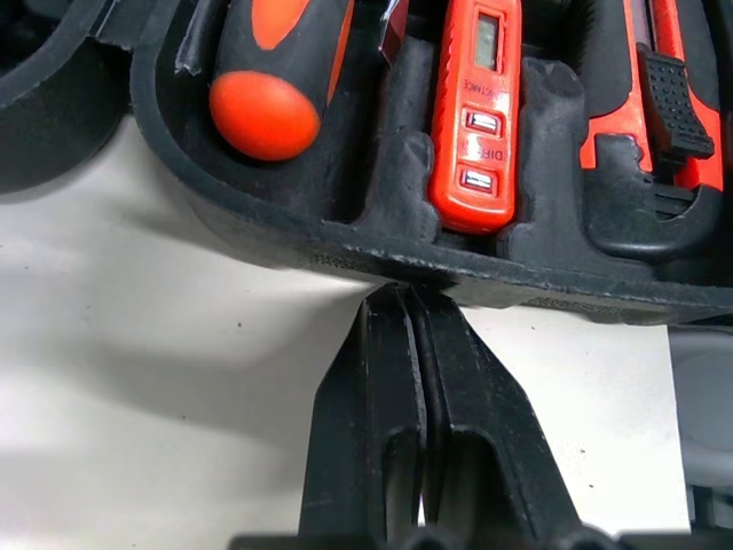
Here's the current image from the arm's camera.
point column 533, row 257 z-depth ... 8 cm.
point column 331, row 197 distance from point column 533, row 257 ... 4 cm.
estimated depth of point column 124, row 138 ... 10 cm.
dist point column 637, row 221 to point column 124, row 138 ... 11 cm.
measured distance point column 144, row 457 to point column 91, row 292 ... 3 cm.
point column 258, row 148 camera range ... 9 cm.
